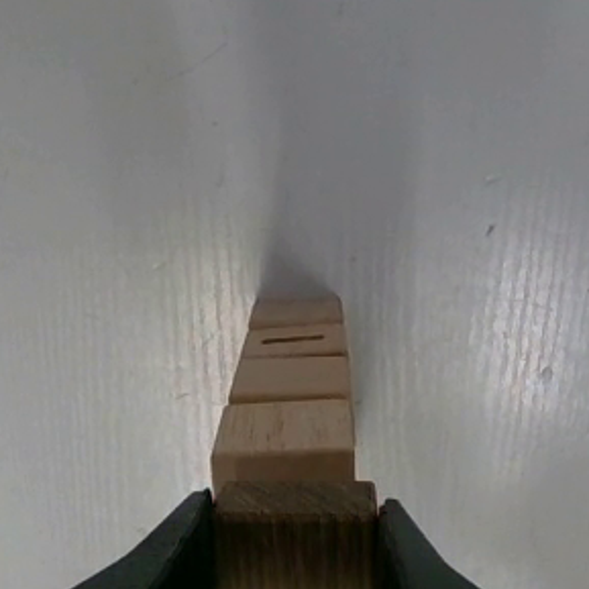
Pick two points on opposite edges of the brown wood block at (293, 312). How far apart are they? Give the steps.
True size ≈ 2.9 cm
Edge pixels: (250, 315), (340, 309)
Apparent size = √((340 − 250)² + (315 − 309)²) = 90 px
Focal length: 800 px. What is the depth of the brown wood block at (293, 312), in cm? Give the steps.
Distance from the camera = focal length × true size / apparent size = 800 × 2.9 / 90 = 25.8 cm
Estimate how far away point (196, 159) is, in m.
0.25
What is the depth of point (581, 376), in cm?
28.4
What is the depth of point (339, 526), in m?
0.14
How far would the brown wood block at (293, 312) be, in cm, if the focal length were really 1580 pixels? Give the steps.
Distance from the camera = focal length × true size / apparent size = 1580 × 2.9 / 90 = 50.9 cm
